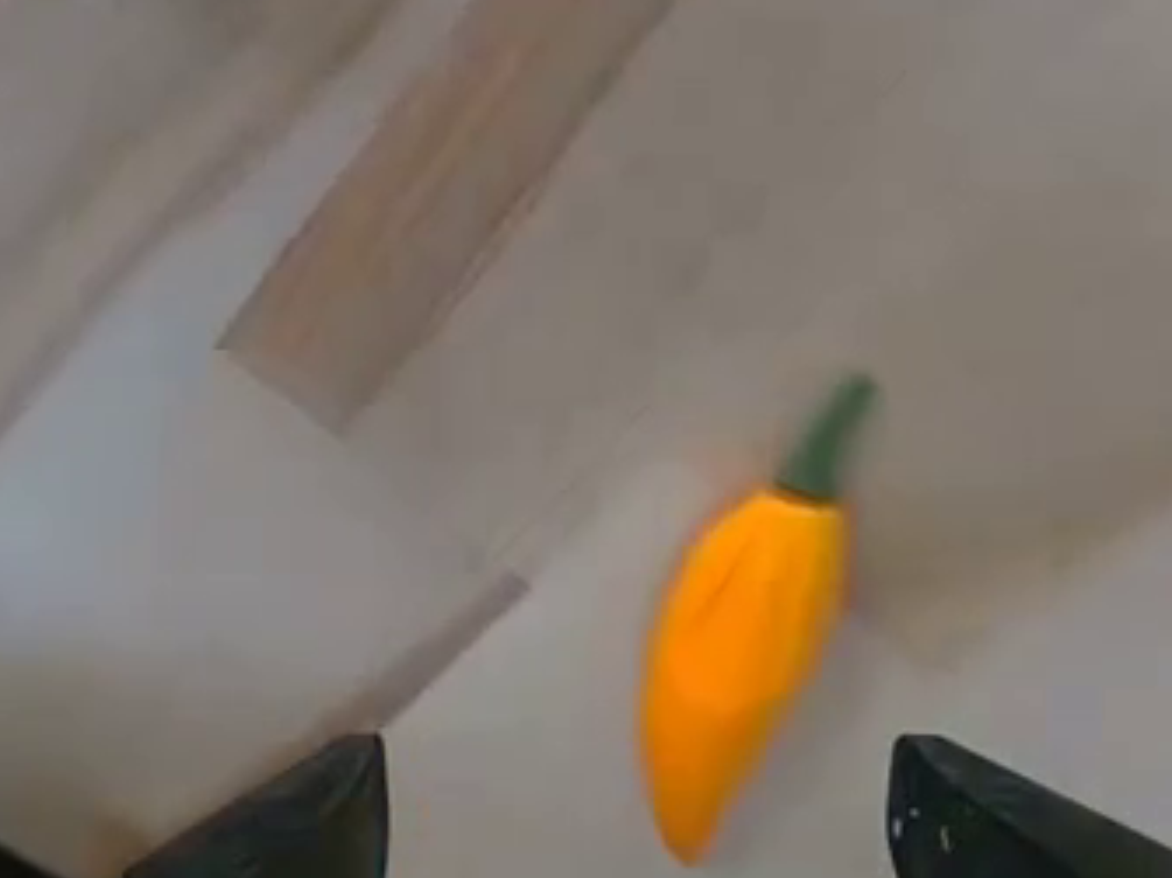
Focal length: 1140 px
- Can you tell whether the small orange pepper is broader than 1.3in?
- no
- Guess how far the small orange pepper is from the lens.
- about 5.1in
